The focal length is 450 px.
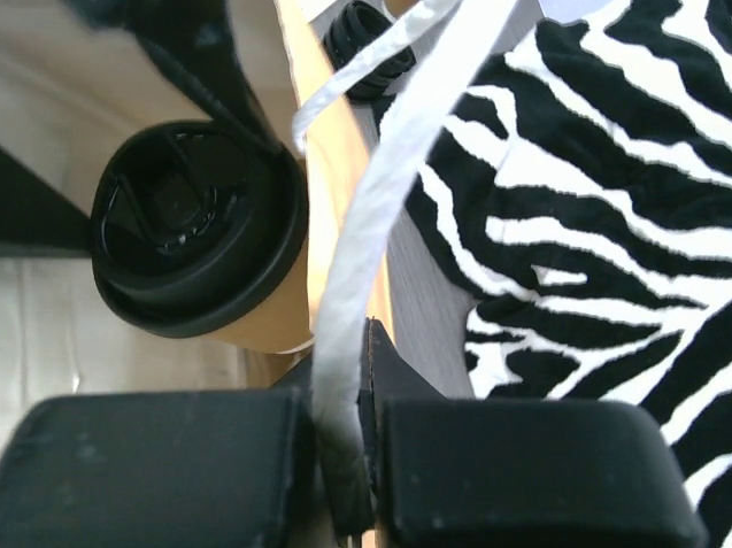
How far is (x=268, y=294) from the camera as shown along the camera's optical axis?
0.15m

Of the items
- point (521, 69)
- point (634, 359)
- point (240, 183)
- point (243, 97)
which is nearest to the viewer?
point (243, 97)

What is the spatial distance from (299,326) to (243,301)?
60mm

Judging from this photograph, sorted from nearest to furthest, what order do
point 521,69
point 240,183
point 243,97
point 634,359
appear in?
point 243,97
point 240,183
point 634,359
point 521,69

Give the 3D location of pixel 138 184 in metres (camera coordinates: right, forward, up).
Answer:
(-0.085, 0.168, 0.034)

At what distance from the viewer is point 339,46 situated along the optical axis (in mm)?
463

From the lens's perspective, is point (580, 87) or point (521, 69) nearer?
point (580, 87)

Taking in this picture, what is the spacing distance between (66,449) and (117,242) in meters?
0.15

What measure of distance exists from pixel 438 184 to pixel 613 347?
235 millimetres

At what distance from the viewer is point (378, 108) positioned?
526 millimetres

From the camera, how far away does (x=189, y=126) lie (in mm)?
167

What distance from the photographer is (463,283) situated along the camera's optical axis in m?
0.50

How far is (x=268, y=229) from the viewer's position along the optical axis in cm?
15.3

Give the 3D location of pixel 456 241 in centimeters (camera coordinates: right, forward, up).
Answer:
(9.8, 48.8, 3.5)

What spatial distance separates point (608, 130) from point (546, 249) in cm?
12.1

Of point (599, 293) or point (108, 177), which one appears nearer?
point (108, 177)

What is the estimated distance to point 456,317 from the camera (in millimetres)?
505

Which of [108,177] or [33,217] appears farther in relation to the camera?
[108,177]

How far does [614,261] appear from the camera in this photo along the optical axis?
38.9cm

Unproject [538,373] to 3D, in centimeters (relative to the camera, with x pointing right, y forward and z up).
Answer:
(16.4, 42.7, -9.5)

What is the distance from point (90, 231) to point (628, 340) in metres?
0.39

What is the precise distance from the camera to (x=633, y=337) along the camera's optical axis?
0.38 m

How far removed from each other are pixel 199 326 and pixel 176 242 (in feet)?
0.10
